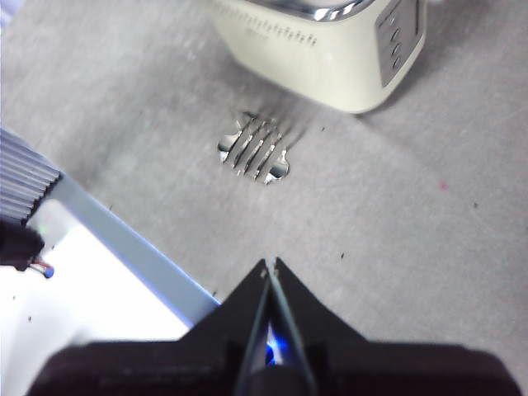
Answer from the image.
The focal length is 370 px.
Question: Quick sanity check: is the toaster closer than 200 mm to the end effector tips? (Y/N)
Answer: N

